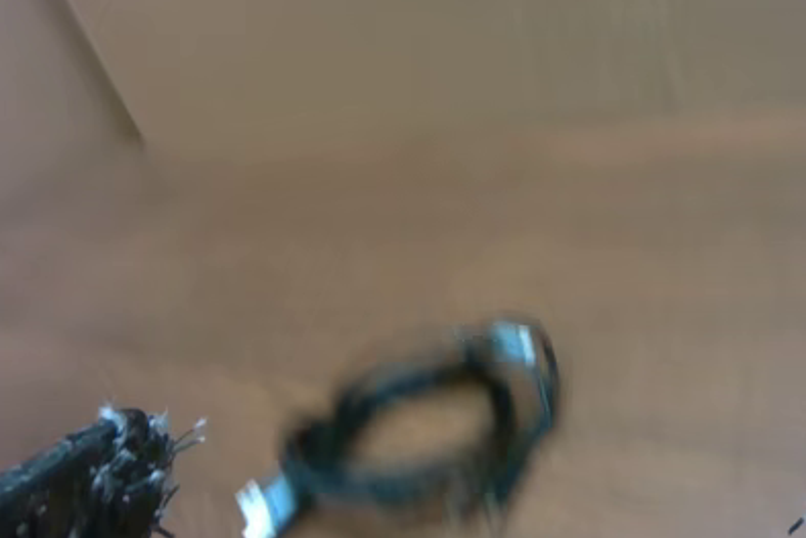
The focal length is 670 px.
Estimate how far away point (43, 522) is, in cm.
6.8
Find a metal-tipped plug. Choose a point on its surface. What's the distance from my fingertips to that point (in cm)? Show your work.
Where the fingertips would meet: at (500, 447), depth: about 9.5 cm
Metal-tipped plug: at (269, 502), depth: about 34.8 cm
Ahead = object depth - fingertip depth = 34.8 - 9.5 = 25.3 cm
Right of the fingertips: about -12.3 cm
Down from the fingertips: about 12.3 cm
Distance = sqrt(ahead^2 + right^2 + down^2) = sqrt(25.3^2 + (-12.3)^2 + 12.3^2) = 30.7 cm
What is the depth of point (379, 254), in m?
0.550
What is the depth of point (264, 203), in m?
0.700
